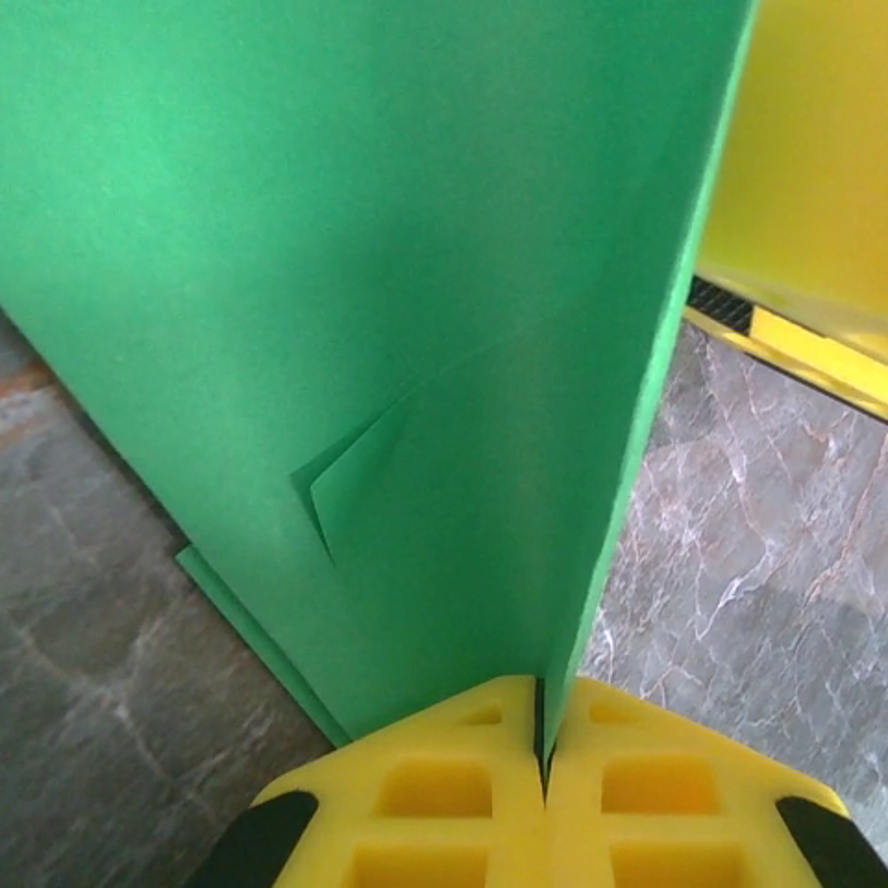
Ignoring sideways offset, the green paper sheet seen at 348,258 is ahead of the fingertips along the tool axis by 0.3in.
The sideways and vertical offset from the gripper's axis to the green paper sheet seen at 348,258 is 0.8in to the left and 2.2in up.
